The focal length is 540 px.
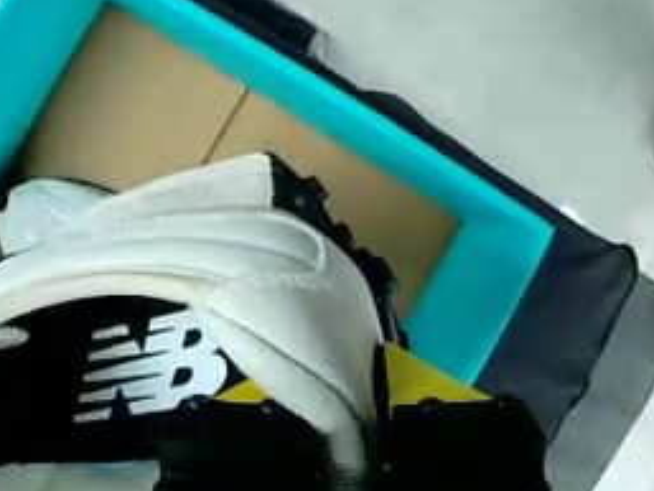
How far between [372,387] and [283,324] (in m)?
0.023

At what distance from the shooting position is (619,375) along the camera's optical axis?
0.507m

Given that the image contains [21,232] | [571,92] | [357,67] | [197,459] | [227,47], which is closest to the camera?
[197,459]

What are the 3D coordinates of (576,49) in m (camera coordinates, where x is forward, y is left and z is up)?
(1.265, -0.679, 0.513)

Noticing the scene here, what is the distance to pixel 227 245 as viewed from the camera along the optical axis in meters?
0.109

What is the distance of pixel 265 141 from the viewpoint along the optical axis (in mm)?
418

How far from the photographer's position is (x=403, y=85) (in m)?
1.217

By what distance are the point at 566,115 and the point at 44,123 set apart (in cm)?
126.9

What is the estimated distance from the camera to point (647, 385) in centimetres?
51.6

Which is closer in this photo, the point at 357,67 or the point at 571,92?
the point at 357,67

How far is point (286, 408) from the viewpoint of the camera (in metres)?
0.097

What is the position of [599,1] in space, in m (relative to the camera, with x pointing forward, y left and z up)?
(1.257, -0.777, 0.668)

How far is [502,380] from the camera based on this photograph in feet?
1.586

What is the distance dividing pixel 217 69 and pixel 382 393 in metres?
0.355

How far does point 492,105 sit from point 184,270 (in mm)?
1277

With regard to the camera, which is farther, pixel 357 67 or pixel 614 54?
pixel 614 54

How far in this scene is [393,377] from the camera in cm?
10.7

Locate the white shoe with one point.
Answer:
(85, 387)
